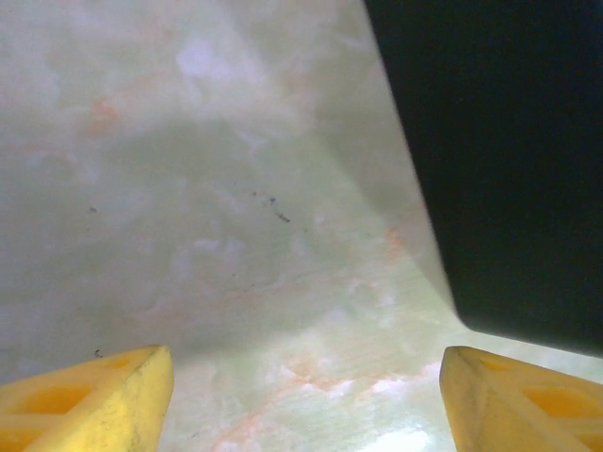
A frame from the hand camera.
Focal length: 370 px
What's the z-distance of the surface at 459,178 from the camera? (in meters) Estimated at 0.142 m.
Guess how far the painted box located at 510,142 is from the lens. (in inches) The camera is 4.6 in from the painted box located at 510,142.
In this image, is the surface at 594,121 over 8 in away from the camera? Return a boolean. False
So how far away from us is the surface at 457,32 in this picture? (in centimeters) Roughly 12.6 cm from the viewpoint.
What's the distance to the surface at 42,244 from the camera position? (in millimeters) It's roughly 120 mm from the lens.
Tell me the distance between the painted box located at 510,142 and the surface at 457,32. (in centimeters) Looks like 4.3 cm.
